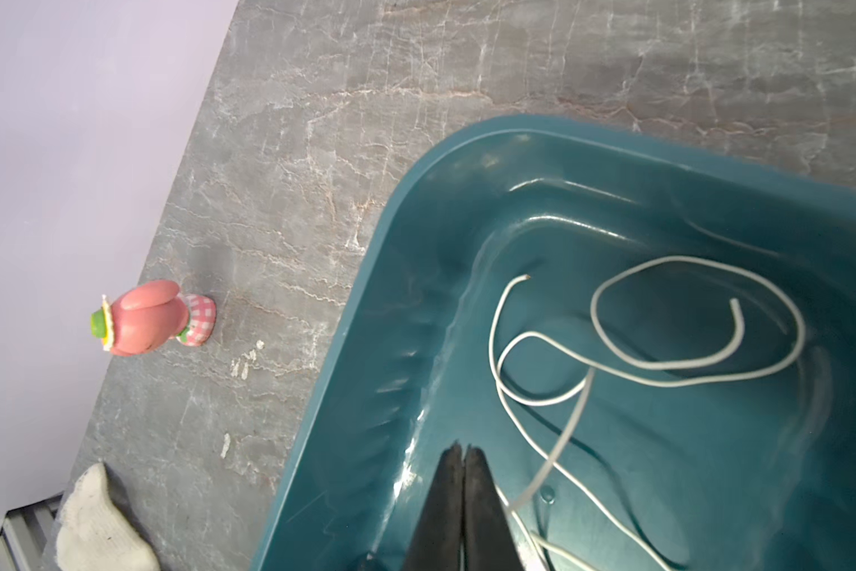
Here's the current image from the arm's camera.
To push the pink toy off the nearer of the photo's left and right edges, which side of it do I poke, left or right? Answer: right
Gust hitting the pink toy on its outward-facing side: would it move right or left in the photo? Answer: right
